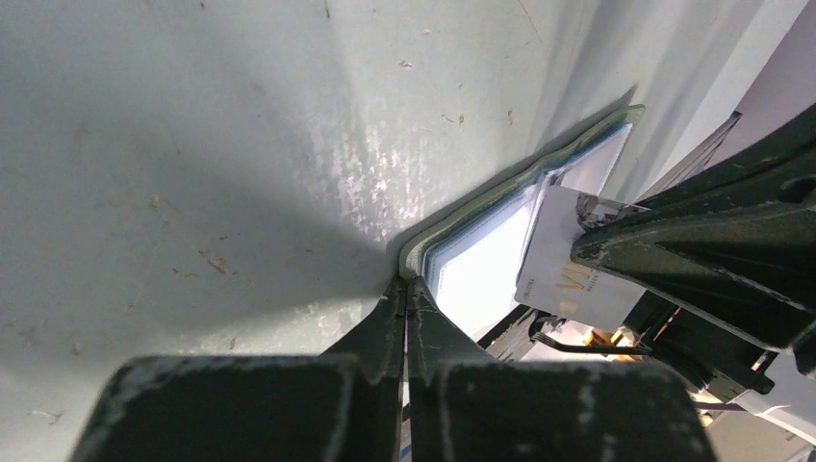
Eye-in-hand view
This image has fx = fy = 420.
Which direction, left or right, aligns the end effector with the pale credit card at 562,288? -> right
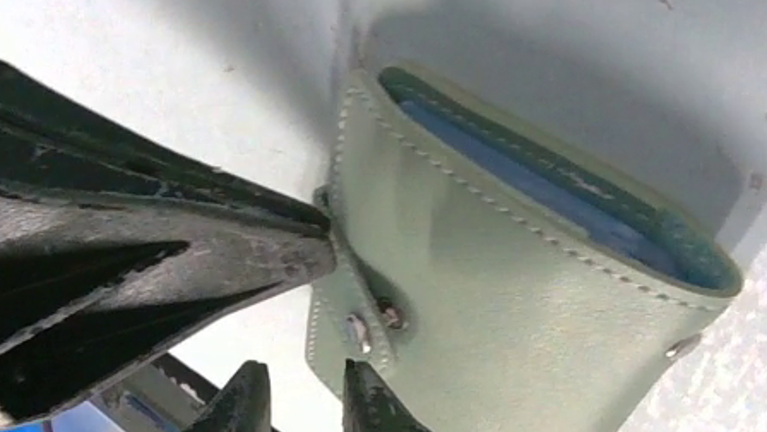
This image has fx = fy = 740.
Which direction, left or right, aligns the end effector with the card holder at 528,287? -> right
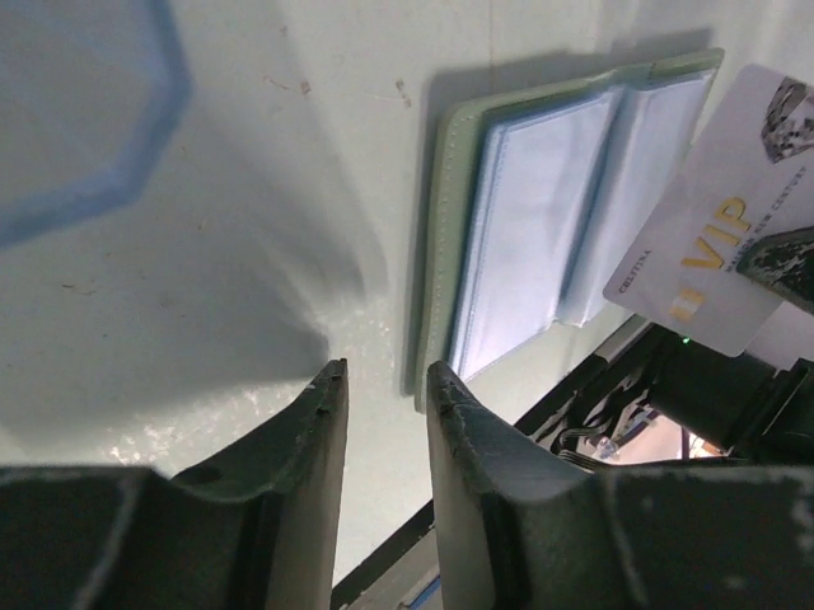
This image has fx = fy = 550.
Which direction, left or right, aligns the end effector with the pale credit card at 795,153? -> right
